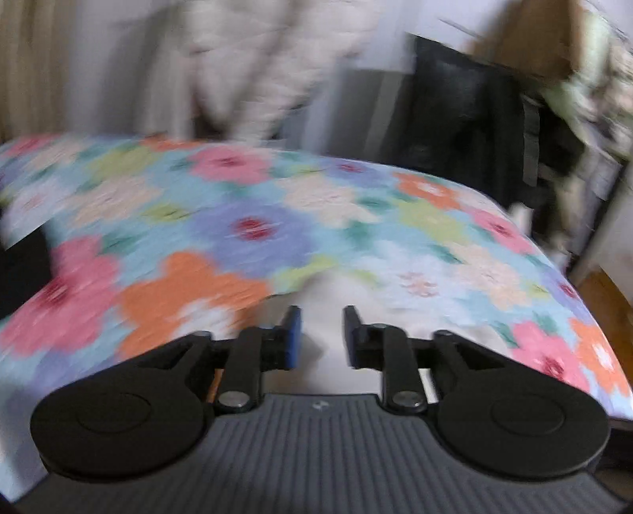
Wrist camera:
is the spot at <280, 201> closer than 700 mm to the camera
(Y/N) Y
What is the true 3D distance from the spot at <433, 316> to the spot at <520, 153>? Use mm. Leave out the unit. 921
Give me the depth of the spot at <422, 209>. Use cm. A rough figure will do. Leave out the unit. 50
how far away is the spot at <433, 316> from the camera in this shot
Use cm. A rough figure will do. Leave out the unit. 28
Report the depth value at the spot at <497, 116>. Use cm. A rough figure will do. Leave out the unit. 79
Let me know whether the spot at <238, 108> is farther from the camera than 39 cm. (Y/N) Y
